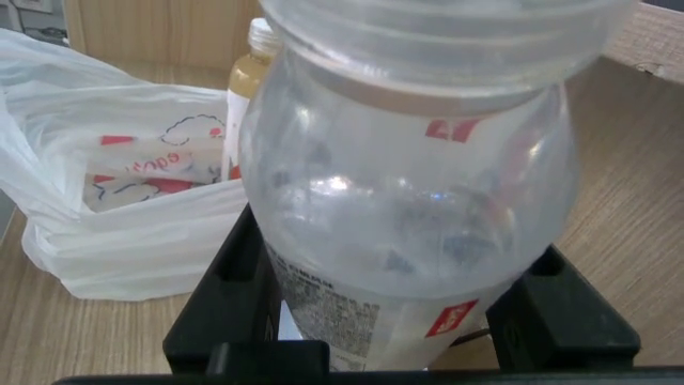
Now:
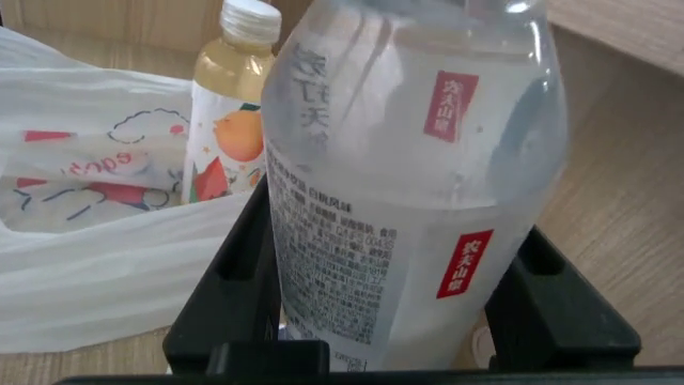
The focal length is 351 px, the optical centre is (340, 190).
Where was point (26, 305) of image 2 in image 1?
[113, 260]
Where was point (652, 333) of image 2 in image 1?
[643, 295]
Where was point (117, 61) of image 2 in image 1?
[161, 80]
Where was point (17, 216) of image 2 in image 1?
[96, 204]
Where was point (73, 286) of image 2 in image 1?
[145, 246]
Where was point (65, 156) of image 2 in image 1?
[129, 157]
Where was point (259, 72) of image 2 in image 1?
hidden
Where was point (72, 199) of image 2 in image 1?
[134, 191]
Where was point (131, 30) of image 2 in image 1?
[172, 53]
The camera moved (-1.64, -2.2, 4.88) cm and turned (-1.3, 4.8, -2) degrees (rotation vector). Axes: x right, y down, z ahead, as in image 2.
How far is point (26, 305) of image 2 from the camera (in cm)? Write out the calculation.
In image 1: (113, 260)
Lens distortion: small
Corrected for the turn = (113, 260) rotated by (1.3, -4.8, 2) degrees = (68, 247)
Shift in y = 247 − 305 = -58 px
Pixels from centre = 247 − 190 = 57 px
Depth = (focal length × move down − pixels from centre × move ahead) / shift = (351 × (-2.2) − 57 × 4.88) / (-58) = (-772.2 − 278.16) / (-58) = -1050.36 / (-58) = 18.1 cm
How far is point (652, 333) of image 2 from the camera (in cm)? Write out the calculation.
In image 1: (643, 295)
Lens distortion: small
Corrected for the turn = (643, 295) rotated by (1.3, -4.8, 2) degrees = (590, 289)
Shift in x = 590 − 652 = -62 px
Pixels from centre = 590 − 340 = 250 px
Depth = (focal length × move right − pixels from centre × move ahead) / shift = (351 × (-1.64) − 250 × 4.88) / (-62) = (-575.64 − 1220) / (-62) = -1795.64 / (-62) = 29.0 cm
